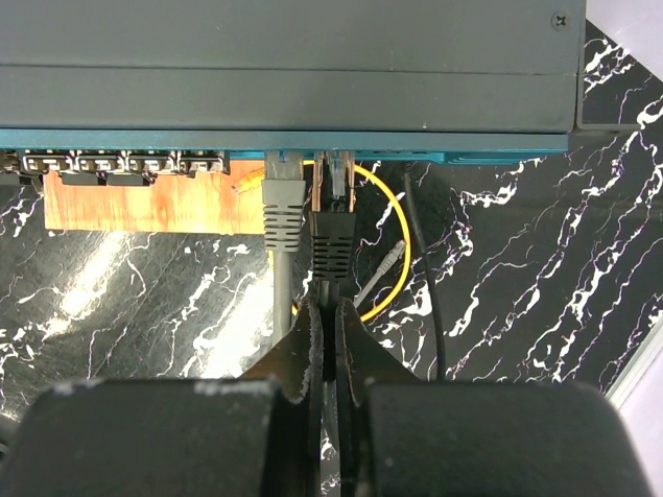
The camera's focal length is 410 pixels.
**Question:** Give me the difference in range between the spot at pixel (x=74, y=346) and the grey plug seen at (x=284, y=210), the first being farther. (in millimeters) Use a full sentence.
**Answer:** Compared with the grey plug seen at (x=284, y=210), the spot at pixel (x=74, y=346) is farther from the lens by 304 mm.

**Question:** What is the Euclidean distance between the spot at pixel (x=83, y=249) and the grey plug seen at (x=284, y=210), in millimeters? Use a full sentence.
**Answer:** The Euclidean distance from the spot at pixel (x=83, y=249) to the grey plug seen at (x=284, y=210) measures 381 mm.

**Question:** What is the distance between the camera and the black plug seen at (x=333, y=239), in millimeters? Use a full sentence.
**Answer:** The black plug seen at (x=333, y=239) has a depth from the camera of 131 mm.

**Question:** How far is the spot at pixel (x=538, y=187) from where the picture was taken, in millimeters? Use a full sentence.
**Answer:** The spot at pixel (x=538, y=187) is at a depth of 453 mm.

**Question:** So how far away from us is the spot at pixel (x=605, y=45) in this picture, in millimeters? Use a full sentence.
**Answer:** In this image, the depth of the spot at pixel (x=605, y=45) is roughly 443 mm.

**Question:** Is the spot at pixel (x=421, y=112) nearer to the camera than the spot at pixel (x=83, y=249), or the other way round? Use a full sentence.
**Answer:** Of the spot at pixel (x=83, y=249) and the spot at pixel (x=421, y=112), the shallower in depth is the spot at pixel (x=421, y=112).

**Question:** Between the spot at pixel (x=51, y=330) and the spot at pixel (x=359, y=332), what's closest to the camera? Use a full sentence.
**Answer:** Comparing the spot at pixel (x=51, y=330) and the spot at pixel (x=359, y=332), the smaller distance from the camera belongs to the spot at pixel (x=359, y=332).

